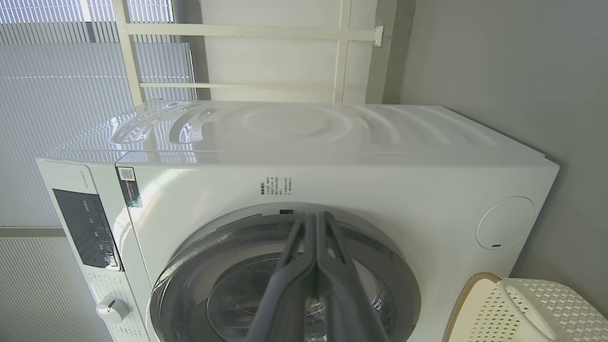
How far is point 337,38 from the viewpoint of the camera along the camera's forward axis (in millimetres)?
1091

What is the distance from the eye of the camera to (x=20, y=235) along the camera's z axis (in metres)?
1.461

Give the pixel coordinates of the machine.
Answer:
(342, 132)

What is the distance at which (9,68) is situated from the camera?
1.135 metres

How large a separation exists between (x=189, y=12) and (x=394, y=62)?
29.51 inches

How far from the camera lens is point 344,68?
113.2 centimetres

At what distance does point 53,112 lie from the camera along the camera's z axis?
1.217 metres

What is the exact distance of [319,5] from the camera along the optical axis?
1.056 m

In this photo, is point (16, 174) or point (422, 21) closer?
point (422, 21)

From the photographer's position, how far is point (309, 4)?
3.453ft

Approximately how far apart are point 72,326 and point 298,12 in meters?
2.214

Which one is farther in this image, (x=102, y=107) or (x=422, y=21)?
(x=102, y=107)

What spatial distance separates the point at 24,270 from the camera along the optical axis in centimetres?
156.2

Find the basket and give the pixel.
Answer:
[550,333]

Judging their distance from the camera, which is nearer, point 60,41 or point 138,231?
point 138,231

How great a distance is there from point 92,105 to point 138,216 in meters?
1.106

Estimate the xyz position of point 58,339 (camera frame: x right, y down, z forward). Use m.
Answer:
(-1.578, 1.082, 1.808)

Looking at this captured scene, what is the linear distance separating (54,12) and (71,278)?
1370 millimetres

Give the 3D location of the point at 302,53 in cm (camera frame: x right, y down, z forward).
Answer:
(-0.8, -44.9, 112.6)
